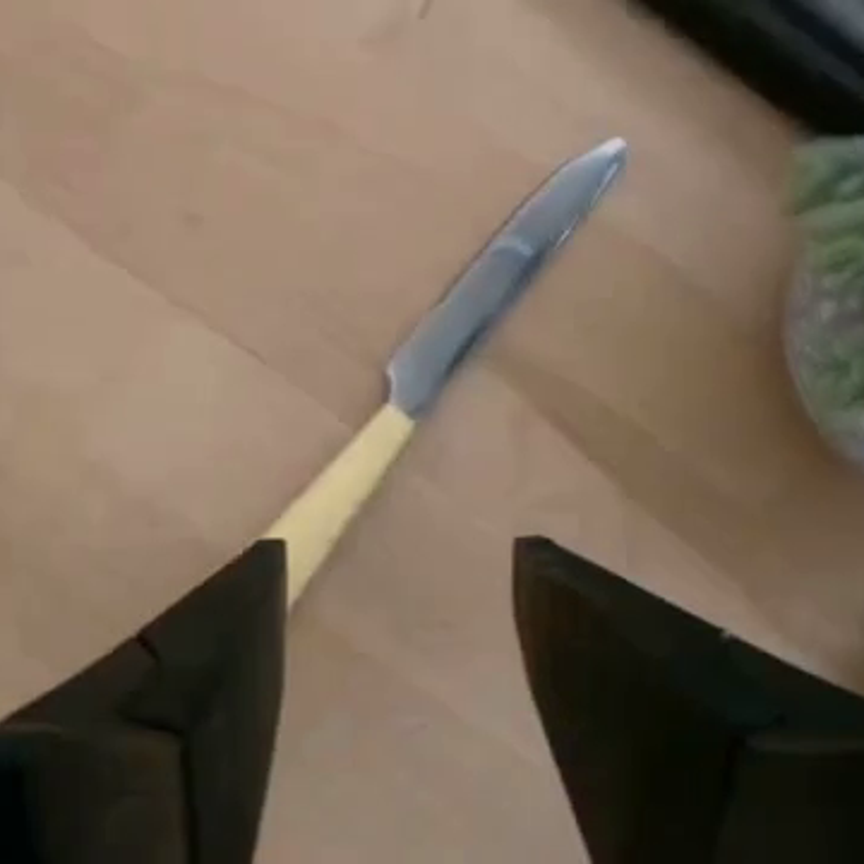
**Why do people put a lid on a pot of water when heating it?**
A lid traps heat, so the water boils faster.

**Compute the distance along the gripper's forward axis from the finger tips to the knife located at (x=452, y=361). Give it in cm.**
10.5 cm

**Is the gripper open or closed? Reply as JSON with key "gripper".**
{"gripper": "open"}

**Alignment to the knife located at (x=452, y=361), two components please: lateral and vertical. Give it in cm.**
2.3 cm to the right and 0.2 cm up

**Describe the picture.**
A knife lies on a wooden surface in front of a dark gripper, with something green and a black object at the right edge.

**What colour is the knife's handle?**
The knife's handle is pale yellow.

